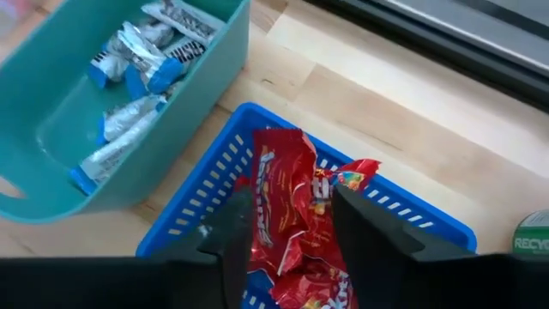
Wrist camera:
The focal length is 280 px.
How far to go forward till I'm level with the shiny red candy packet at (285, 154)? around 45 mm
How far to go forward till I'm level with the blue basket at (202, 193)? around 61 mm
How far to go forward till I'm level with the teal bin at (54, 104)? around 136 mm
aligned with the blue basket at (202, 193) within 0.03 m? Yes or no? no
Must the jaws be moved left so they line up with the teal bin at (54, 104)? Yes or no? yes
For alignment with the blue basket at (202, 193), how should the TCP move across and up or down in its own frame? left by 55 mm; down by 30 mm
